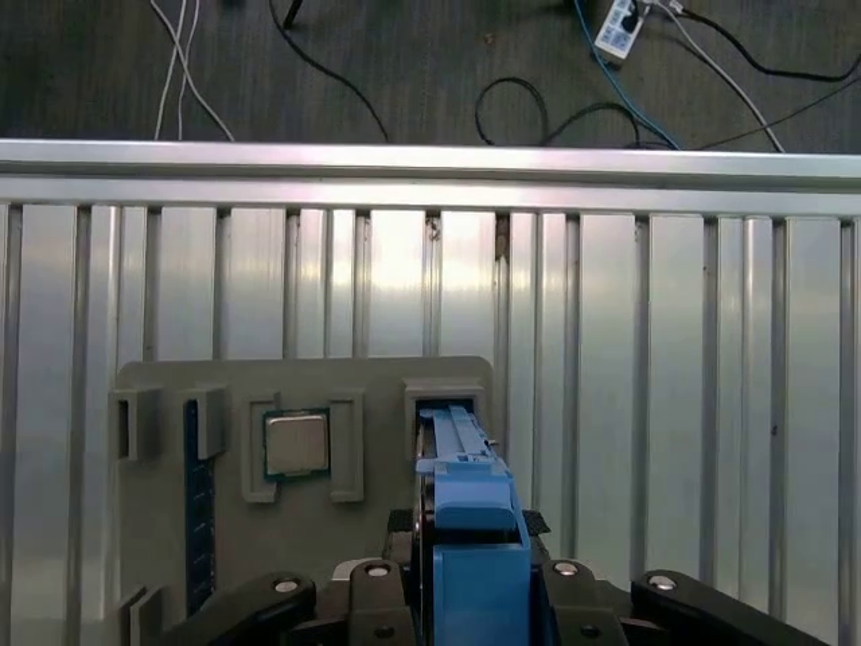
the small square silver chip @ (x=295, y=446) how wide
3.2 cm

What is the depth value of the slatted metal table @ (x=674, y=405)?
30.3 cm

